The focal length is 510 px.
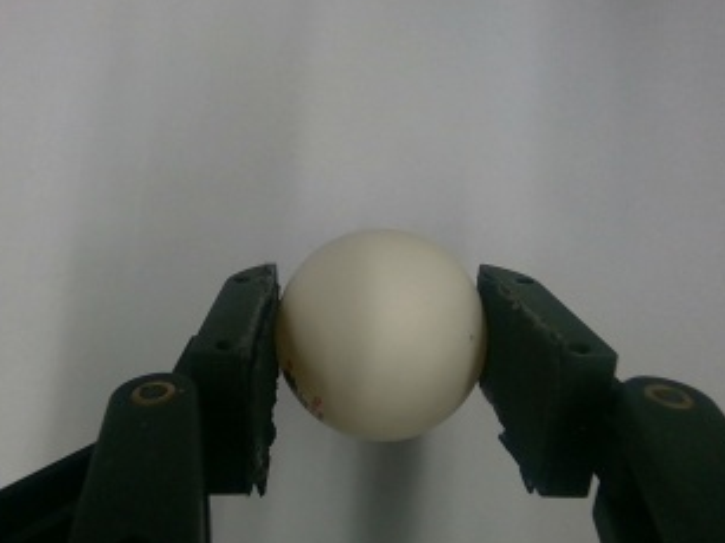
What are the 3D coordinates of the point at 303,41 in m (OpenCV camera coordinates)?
(-0.019, -0.075, 0.165)

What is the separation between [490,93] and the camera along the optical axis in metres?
0.16

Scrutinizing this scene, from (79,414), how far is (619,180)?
0.578 ft

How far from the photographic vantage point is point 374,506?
14.3 centimetres

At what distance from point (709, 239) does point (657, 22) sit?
66mm

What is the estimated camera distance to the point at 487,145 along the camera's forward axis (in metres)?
0.15

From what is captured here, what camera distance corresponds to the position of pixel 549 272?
0.15 metres

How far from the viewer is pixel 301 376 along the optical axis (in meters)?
0.08

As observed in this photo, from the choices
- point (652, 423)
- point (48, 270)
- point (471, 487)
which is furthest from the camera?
point (48, 270)

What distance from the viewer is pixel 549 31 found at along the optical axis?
6.21 inches

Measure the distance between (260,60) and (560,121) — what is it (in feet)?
0.31

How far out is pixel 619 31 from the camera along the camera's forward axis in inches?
6.13

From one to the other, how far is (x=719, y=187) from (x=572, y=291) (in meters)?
0.05

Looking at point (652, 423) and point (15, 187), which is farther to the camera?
point (15, 187)

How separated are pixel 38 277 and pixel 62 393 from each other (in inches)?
1.53

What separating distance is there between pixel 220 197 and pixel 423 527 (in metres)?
0.11

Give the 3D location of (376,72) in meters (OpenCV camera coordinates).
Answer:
(0.004, -0.063, 0.161)

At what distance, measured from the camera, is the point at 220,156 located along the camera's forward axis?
16.2cm

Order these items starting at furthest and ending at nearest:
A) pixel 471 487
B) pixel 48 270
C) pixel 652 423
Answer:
pixel 48 270
pixel 471 487
pixel 652 423

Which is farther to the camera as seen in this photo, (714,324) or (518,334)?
(714,324)

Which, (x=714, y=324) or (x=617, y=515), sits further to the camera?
(x=714, y=324)

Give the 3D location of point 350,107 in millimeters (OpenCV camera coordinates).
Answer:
(-4, -51, 161)

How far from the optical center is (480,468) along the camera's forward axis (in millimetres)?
142
